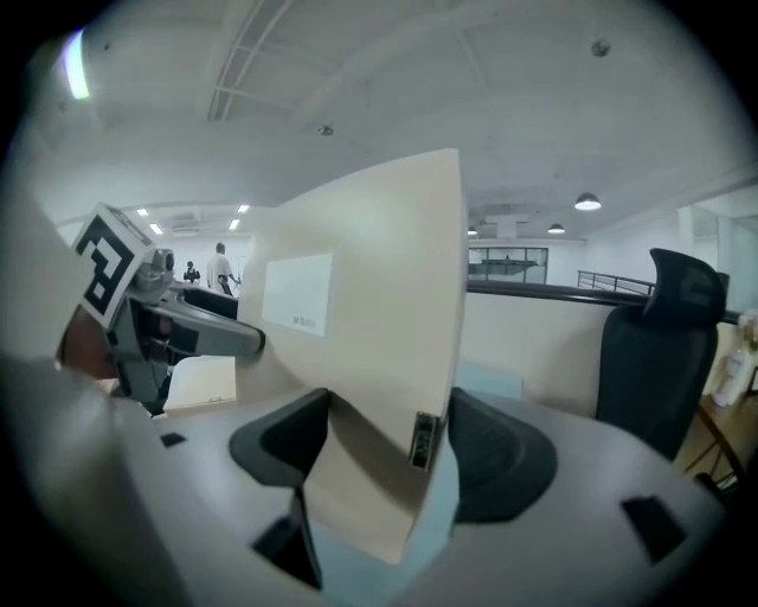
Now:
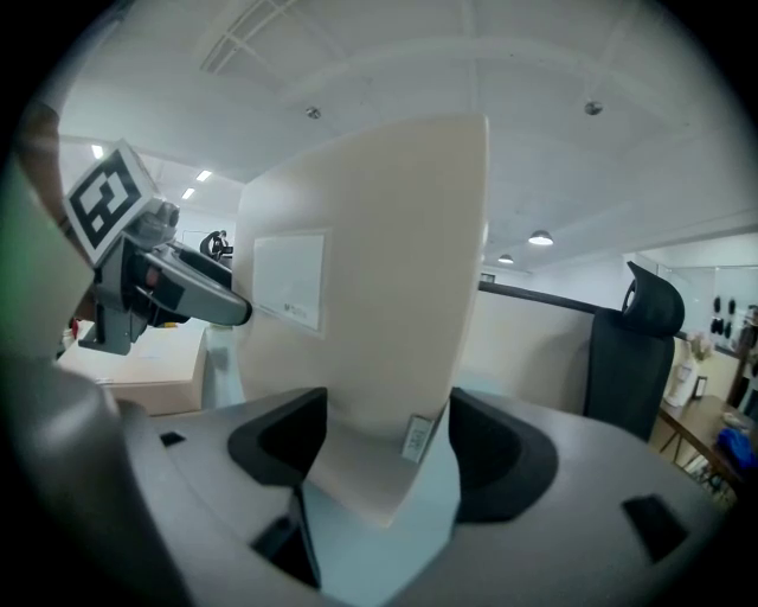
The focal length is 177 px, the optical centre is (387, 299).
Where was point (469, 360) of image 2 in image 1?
[492, 361]
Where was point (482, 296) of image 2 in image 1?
[500, 300]
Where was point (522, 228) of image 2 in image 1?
[566, 192]
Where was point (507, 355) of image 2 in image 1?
[529, 352]
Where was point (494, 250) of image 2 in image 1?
[542, 220]
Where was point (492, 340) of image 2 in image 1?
[513, 340]
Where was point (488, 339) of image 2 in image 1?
[509, 339]
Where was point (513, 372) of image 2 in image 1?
[537, 369]
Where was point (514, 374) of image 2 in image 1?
[538, 370]
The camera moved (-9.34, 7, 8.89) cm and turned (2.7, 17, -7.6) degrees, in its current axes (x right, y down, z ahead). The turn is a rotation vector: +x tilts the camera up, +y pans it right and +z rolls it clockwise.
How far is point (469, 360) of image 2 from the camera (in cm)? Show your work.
In image 1: (492, 361)
Lens distortion: too large to triangulate
Depth: about 49.8 cm
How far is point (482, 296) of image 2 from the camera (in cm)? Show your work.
In image 1: (500, 300)
Lens distortion: too large to triangulate
Depth: about 47.8 cm
